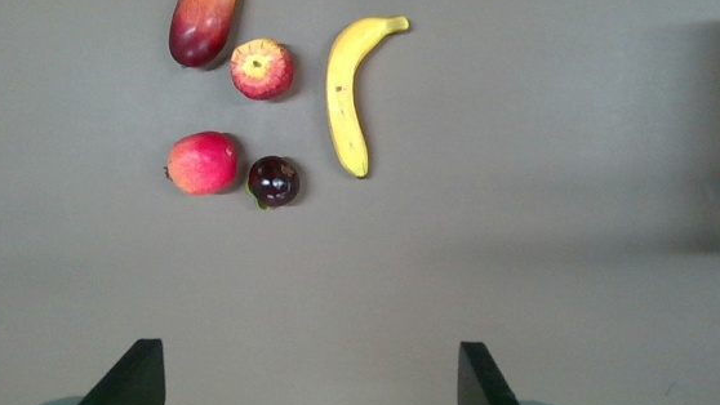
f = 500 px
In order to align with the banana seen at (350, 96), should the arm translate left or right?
right
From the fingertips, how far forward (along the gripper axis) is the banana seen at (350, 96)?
approx. 41.7 cm
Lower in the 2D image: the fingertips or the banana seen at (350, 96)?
the fingertips
